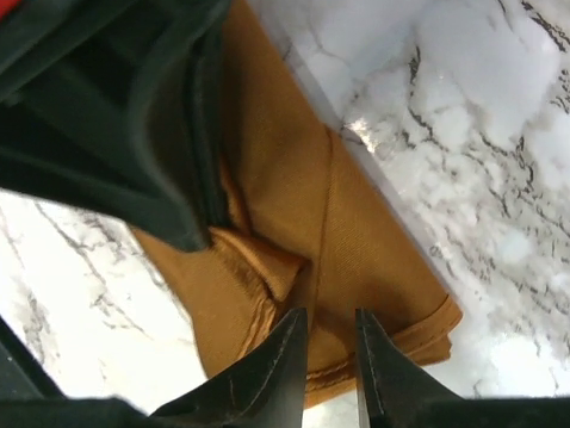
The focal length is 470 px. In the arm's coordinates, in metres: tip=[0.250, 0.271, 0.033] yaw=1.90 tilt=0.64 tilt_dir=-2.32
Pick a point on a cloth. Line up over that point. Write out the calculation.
Cloth: at (317, 243)
Where the gripper would land: (342, 307)
Offset right in the picture ≈ -0.009 m
Offset up in the picture ≈ 0.021 m
Picture right, in the arm's axes = (cos(yaw), sin(yaw)) = (cos(1.90), sin(1.90)) = (-0.323, 0.946)
Picture up, in the arm's axes = (-sin(yaw), cos(yaw)) = (-0.946, -0.323)
Move = offset right * picture right + offset up * picture up = -0.009 * (-0.323, 0.946) + 0.021 * (-0.946, -0.323) = (-0.017, -0.015) m
Goal = tip + move = (0.250, 0.271) + (-0.017, -0.015) = (0.233, 0.256) m
Distance to move = sqrt((-0.017)^2 + (-0.015)^2) = 0.023 m
Lined up before moving (within 0.02 m)? 0.023 >= 0.02, so no
